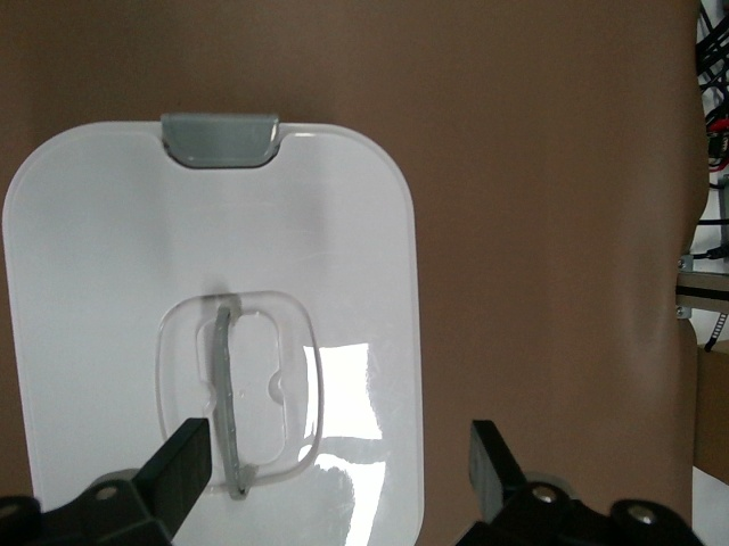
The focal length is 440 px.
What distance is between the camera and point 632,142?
510mm

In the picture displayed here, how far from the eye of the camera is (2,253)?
0.878 ft

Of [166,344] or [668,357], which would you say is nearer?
[166,344]

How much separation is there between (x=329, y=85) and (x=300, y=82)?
28mm

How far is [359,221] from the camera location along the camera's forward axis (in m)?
0.282

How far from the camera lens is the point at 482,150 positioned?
0.463 meters

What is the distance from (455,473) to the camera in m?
0.487

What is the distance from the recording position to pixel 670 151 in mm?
525

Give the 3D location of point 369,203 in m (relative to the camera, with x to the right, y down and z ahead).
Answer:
(0.001, -0.048, 0.282)

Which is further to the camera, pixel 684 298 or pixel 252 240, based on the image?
pixel 684 298

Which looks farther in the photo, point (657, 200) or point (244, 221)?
point (657, 200)

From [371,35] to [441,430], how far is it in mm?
411

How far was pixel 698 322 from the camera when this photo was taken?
21.37 inches

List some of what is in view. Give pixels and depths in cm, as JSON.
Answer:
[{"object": "lid", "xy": [227, 262], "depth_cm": 26.6}, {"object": "handle bar", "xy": [224, 411], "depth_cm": 27.1}]

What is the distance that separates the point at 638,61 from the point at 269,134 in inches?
18.61

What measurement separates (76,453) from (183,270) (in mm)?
124

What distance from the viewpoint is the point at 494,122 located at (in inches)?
18.29

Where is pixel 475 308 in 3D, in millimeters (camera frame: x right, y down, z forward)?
(116, 33, 477)
